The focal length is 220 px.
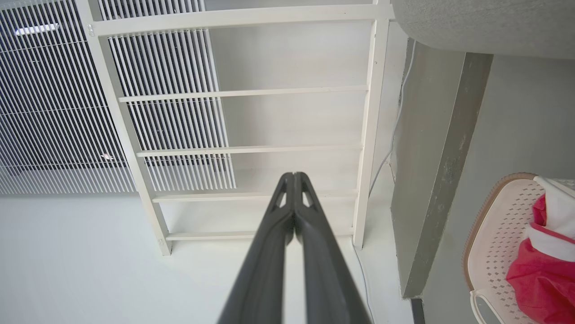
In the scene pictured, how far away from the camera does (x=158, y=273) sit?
977 millimetres

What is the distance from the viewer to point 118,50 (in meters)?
0.72

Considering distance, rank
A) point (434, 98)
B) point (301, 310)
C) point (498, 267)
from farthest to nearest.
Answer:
point (301, 310)
point (434, 98)
point (498, 267)

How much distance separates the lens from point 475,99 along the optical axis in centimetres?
55.3

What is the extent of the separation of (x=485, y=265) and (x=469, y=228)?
0.714 ft

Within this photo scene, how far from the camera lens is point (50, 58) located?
0.80 meters

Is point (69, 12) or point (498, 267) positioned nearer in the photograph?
point (498, 267)

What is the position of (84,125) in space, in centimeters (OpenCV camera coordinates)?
(-89.2, -15.6, 93.7)

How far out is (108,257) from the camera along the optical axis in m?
1.01

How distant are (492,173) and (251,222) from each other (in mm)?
870

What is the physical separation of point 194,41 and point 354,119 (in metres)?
0.70

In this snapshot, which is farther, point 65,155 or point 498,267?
point 65,155

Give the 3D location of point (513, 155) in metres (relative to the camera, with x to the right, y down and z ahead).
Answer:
(0.514, -0.013, 0.476)

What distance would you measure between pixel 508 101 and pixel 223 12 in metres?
0.76

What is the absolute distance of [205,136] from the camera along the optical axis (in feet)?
2.80

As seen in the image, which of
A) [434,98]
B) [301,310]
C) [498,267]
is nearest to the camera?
[498,267]

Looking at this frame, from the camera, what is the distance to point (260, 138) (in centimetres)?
104.1

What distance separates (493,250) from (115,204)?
4.827 ft

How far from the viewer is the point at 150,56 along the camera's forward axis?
0.73 metres

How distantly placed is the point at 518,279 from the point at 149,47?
1135mm

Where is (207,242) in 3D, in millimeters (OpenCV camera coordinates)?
(-369, 383, 1024)

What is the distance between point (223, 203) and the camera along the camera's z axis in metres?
1.05

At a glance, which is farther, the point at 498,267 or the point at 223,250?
the point at 223,250
